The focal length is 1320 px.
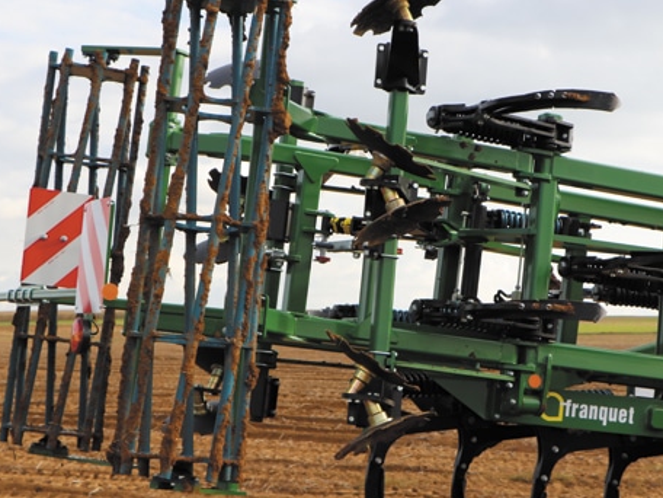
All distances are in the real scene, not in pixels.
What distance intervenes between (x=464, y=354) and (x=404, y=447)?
8028 mm

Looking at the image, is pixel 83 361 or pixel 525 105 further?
pixel 83 361

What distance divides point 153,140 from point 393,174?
96cm

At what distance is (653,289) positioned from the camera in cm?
522

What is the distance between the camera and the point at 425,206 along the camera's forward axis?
14.9ft

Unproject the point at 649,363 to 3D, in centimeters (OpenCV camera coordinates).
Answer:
(125, 45, 511)

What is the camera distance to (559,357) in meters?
4.93

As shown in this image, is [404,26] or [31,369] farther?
[31,369]

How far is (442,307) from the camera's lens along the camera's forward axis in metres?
5.03

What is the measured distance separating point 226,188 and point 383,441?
4.84ft

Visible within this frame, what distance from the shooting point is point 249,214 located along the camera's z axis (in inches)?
193

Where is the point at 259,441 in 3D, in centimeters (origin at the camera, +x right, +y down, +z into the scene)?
(-70, 188, 1291)

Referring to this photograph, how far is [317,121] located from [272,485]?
5.49 metres

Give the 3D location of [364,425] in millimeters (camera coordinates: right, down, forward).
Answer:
(134, 722, 5377)

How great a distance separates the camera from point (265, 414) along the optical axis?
17.7 ft

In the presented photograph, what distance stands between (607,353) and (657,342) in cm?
38

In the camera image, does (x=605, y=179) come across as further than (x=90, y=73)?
No

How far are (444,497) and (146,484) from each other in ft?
7.34

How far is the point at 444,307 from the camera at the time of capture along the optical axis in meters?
5.02

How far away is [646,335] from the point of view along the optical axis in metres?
32.6

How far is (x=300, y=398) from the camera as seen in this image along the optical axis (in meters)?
17.1
